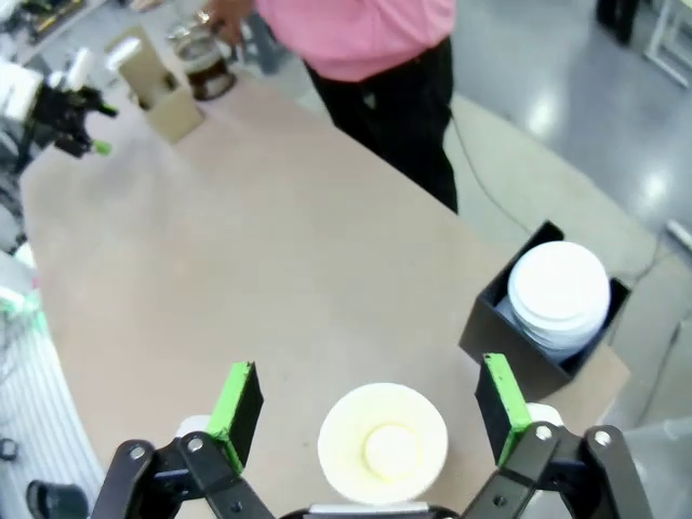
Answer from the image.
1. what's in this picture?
A gripper with green-edged fingers is over a tan table holding a round cream object and a black box with a white container in it, with a person in a pink top standing at the far side.
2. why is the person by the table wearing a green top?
It's pink, not green.
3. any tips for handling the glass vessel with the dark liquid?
Keep it upright and move it slowly so it doesn't spill.
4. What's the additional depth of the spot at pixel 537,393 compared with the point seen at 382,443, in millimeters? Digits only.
77
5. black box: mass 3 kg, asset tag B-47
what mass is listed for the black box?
3 kg
